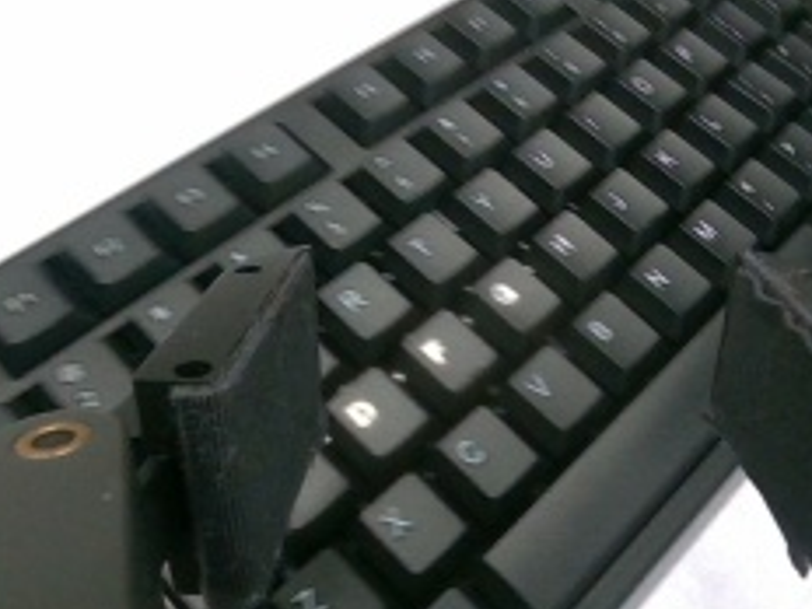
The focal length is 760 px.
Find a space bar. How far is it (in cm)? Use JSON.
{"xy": [547, 558], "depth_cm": 13.1}
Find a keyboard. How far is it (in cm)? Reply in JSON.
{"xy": [635, 117], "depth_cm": 18.4}
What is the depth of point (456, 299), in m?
0.156
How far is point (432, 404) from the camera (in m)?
0.143
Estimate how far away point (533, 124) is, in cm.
17.7
